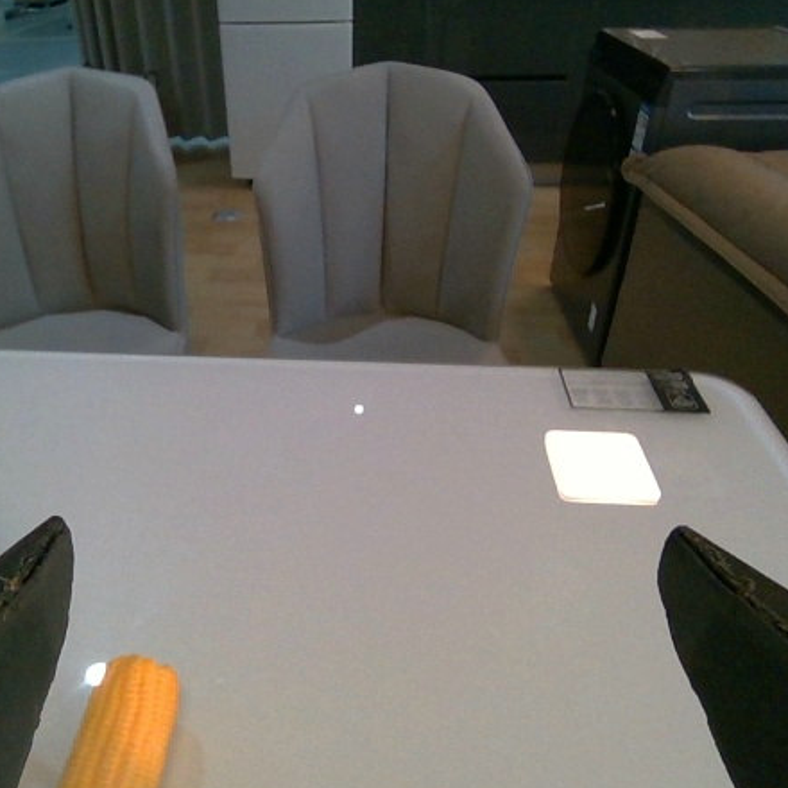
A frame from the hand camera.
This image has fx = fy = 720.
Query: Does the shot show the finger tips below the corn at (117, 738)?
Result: No.
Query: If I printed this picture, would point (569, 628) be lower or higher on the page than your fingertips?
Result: Lower.
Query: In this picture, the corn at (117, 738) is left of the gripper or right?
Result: Left.
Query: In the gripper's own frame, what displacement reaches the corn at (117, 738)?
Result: Left: 108 mm / down: 277 mm / forward: 154 mm.
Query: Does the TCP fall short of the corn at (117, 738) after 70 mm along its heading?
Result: Yes.
